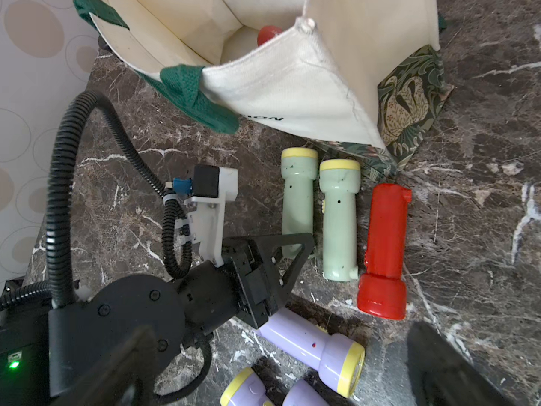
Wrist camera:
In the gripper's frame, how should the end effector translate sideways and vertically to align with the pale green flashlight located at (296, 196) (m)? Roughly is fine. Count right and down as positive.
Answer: 0.02, 0.08
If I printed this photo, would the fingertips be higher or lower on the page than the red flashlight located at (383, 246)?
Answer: lower
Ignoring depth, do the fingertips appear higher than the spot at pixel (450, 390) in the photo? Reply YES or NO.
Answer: YES
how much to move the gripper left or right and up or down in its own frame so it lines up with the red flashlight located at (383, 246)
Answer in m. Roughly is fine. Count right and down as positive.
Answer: 0.10, 0.10
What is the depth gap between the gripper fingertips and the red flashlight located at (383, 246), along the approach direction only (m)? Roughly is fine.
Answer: 0.16
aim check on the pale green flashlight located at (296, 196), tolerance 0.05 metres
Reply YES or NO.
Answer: NO
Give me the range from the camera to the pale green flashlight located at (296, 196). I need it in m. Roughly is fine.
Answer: 0.33
